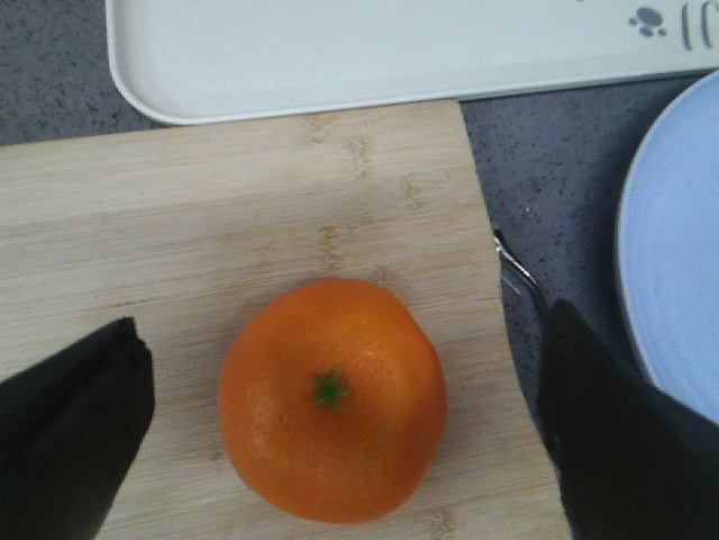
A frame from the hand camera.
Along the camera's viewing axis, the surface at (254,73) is 10.2 inches out.
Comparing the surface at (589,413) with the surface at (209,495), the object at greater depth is the surface at (209,495).
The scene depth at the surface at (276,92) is 10.1 inches.
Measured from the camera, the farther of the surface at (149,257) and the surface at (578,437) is the surface at (149,257).
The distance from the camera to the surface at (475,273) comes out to 9.1 inches.
